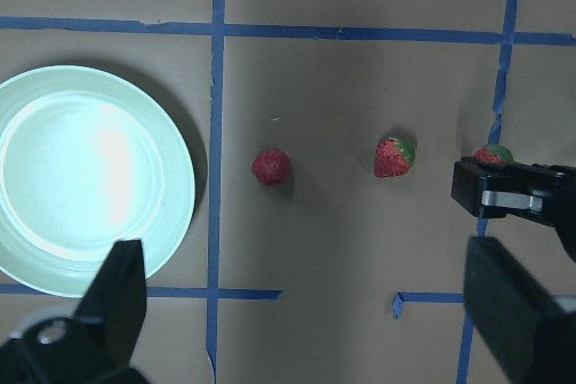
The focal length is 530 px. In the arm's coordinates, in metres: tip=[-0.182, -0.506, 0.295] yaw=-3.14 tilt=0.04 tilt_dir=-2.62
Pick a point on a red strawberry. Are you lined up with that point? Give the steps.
Red strawberry: pixel (394, 153)
Spot straight below the gripper: (274, 104)
Offset right in the image ~ 0.095 m
Offset up in the image ~ -0.038 m
Image right, in the arm's axes = (cos(yaw), sin(yaw)) = (cos(-3.14), sin(-3.14)) = (-1.000, -0.002)
Image up, in the arm's axes = (-sin(yaw), cos(yaw)) = (0.002, -1.000)
Move = offset right * image right + offset up * image up = 0.095 * (-1.000, -0.002) + (-0.038) * (0.002, -1.000) = (-0.095, 0.038) m
New position = tip + move = (-0.182, -0.506) + (-0.095, 0.038) = (-0.277, -0.468) m
Length of the move = sqrt((-0.095)**2 + 0.038**2) = 0.102 m
Lined up (within 0.02 m)? 0.102 >= 0.02, so no
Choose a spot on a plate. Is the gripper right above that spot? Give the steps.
Plate: pixel (71, 162)
Spot straight below the gripper: (274, 104)
Offset right in the image ~ -0.172 m
Offset up in the image ~ -0.046 m
Image right, in the arm's axes = (cos(yaw), sin(yaw)) = (cos(-3.14), sin(-3.14)) = (-1.000, -0.002)
Image up, in the arm's axes = (-sin(yaw), cos(yaw)) = (0.002, -1.000)
Move = offset right * image right + offset up * image up = -0.172 * (-1.000, -0.002) + (-0.046) * (0.002, -1.000) = (0.172, 0.046) m
New position = tip + move = (-0.182, -0.506) + (0.172, 0.046) = (-0.010, -0.460) m
Length of the move = sqrt(0.172**2 + 0.046**2) = 0.178 m
Lined up (within 0.02 m)? 0.178 >= 0.02, so no
